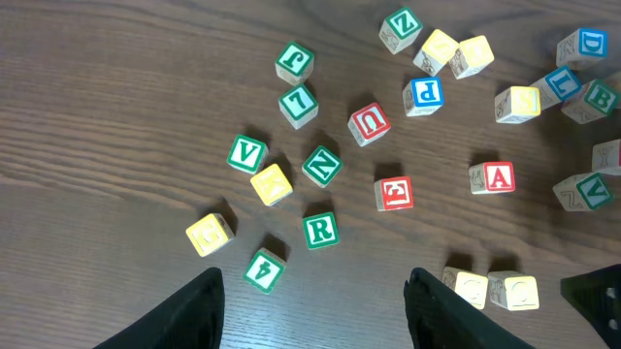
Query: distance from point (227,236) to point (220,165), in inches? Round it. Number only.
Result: 3
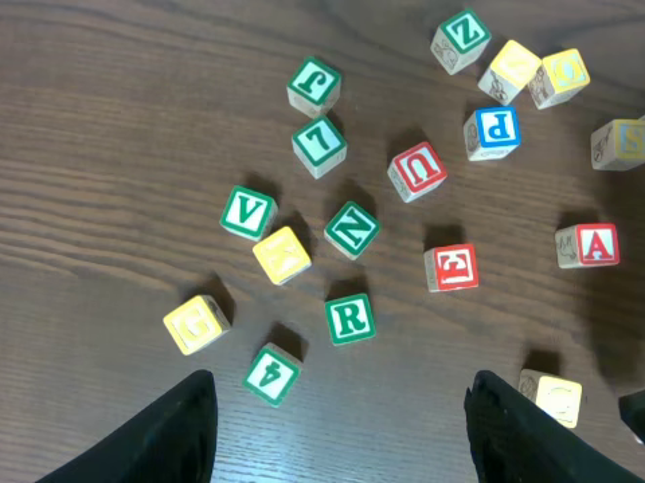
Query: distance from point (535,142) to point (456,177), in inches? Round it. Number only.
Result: 3
